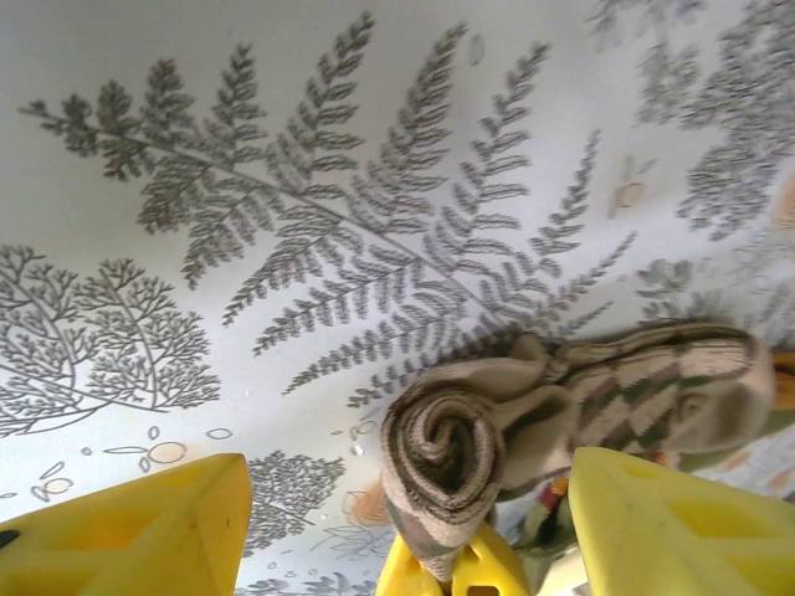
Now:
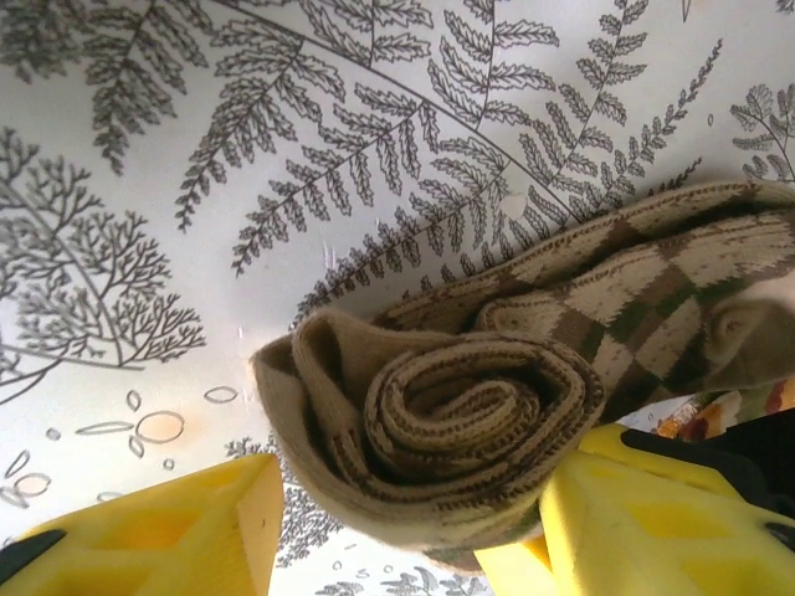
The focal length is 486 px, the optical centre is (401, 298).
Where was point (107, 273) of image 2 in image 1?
[163, 349]
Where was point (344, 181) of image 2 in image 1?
[349, 302]
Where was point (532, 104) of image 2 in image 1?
[493, 263]
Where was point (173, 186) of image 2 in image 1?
[227, 298]
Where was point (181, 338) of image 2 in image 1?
[202, 393]
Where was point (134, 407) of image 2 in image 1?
[152, 438]
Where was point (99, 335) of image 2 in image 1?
[144, 388]
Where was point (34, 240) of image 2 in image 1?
[120, 325]
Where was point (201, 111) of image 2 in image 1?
[261, 255]
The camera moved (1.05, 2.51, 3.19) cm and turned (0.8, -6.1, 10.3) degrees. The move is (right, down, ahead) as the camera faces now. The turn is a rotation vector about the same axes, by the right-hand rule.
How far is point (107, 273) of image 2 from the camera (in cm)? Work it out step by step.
Same point in image 1: (163, 349)
Lens distortion: small
With the camera's turn undone = (163, 349) rotated by (-0.8, 6.1, -10.3) degrees = (236, 389)
Shift in x = 236 − 107 = 129 px
Pixels from centre = 236 − 401 = -165 px
Depth = (focal length × move right − pixels from centre × move ahead) ÷ shift = (486 × 1.05 − (-165) × 3.19) ÷ 129 = (510.3 − (-526.35)) ÷ 129 = 1036.65 ÷ 129 = 8.0 cm
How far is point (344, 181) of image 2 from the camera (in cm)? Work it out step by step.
Same point in image 1: (349, 302)
Lens distortion: small
With the camera's turn undone = (349, 302) rotated by (-0.8, 6.1, -10.3) degrees = (403, 313)
Shift in y = 313 − 181 = 132 px
Pixels from centre = 313 − 298 = 15 px
Depth = (focal length × move down − pixels from centre × move ahead) ÷ shift = (486 × 2.51 − 15 × 3.19) ÷ 132 = (1219.86 − 47.85) ÷ 132 = 1172.01 ÷ 132 = 8.9 cm
